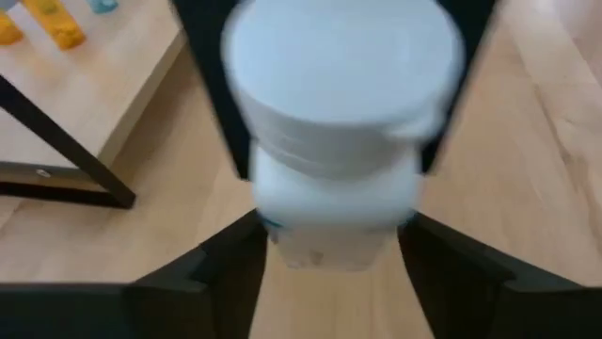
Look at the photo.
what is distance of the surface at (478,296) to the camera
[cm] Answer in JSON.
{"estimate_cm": 6.4}
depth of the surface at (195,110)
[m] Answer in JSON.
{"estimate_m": 0.259}
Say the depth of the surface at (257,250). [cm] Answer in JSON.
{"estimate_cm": 9.2}
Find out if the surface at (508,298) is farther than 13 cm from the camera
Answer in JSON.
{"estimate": false}
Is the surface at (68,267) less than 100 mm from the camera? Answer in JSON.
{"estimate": false}
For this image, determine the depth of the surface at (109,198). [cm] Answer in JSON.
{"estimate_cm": 21.3}
